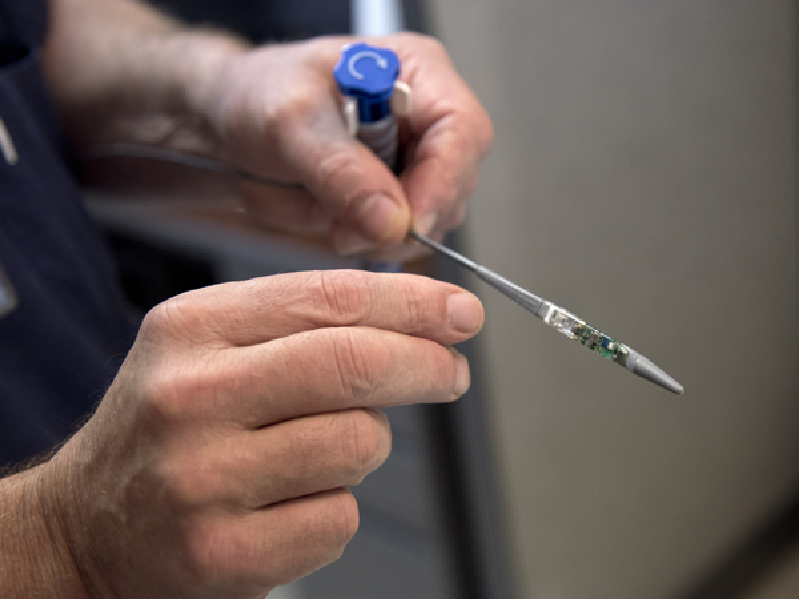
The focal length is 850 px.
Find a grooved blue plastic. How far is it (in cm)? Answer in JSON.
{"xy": [368, 79], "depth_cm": 25.3}
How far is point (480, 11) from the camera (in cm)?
34.9
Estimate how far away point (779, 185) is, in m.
0.334
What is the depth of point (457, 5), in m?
0.349
